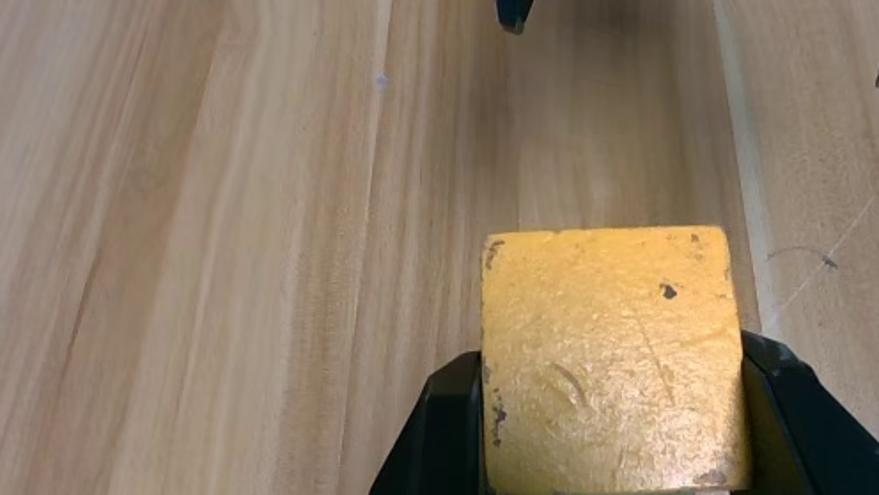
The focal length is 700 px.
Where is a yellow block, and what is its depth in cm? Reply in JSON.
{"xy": [610, 325], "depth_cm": 10.2}
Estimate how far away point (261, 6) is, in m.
0.315
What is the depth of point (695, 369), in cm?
10.0
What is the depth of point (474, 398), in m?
0.101
